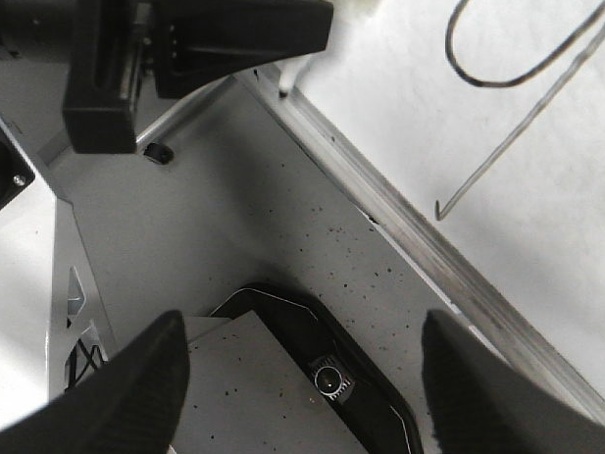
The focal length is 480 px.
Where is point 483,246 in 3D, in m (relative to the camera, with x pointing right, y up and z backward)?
(0.079, -0.008, -0.210)

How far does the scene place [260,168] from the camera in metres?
1.257

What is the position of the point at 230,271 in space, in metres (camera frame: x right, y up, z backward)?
(-0.181, -0.111, -1.217)

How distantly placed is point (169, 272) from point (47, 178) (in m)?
0.870

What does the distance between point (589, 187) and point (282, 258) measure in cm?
102.8

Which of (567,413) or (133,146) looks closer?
(567,413)

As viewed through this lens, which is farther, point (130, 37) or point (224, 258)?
point (224, 258)

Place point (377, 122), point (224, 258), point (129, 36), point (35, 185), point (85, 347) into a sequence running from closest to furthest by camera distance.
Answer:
point (129, 36)
point (377, 122)
point (35, 185)
point (85, 347)
point (224, 258)

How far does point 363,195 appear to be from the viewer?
24.1 cm

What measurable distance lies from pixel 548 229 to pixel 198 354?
664 millimetres

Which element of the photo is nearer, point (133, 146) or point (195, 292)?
point (133, 146)

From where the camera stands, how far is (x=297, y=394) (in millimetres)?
860

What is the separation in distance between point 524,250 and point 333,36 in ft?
0.421

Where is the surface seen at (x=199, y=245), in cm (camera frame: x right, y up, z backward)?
(-26.9, -4.8, -125.8)

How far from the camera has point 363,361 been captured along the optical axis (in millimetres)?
1026

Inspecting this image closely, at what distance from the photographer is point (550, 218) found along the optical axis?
0.185m

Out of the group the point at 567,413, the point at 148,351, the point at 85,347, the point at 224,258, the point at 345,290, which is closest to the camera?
the point at 567,413

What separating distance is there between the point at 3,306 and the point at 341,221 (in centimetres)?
82.4

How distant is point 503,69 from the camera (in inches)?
6.99

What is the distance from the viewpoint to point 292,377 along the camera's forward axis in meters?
0.889

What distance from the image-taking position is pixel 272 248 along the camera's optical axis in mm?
1200

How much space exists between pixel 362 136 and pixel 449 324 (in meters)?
0.148

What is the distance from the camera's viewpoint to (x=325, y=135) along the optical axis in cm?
25.0
